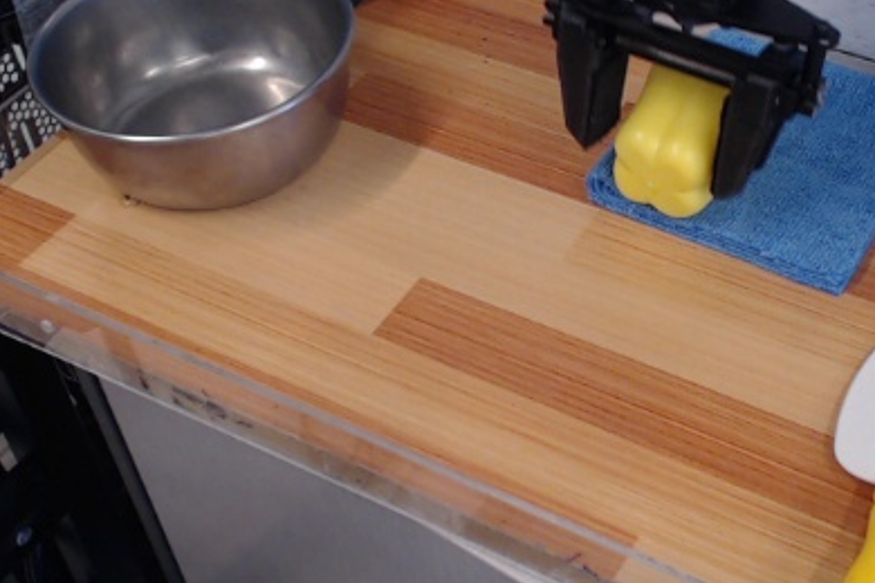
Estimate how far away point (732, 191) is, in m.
0.464
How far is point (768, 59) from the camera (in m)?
0.438
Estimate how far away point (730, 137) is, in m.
0.451
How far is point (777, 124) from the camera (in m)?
0.467
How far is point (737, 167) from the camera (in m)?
0.456
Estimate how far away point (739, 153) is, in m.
0.453
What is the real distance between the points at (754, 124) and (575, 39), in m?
0.068
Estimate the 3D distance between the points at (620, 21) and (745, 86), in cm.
5.3
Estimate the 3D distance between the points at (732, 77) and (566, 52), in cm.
5.8
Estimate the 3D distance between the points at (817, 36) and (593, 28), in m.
0.076
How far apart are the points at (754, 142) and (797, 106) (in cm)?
1.8
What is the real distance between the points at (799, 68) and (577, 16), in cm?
7.6
